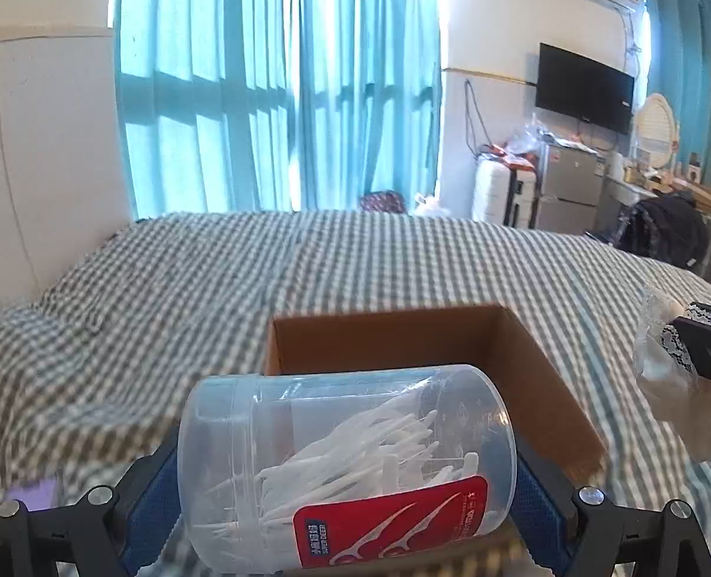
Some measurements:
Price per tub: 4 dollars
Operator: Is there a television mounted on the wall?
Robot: Yes, a black one.
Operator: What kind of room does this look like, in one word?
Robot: Bedroom
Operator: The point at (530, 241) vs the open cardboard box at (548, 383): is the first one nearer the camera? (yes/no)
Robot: No.
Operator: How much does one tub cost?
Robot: One tub costs 4 dollars.
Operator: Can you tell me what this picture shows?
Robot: A gripper holds a clear plastic container of white dental floss picks over an open cardboard box on a checked bedspread, with a curtained window behind.
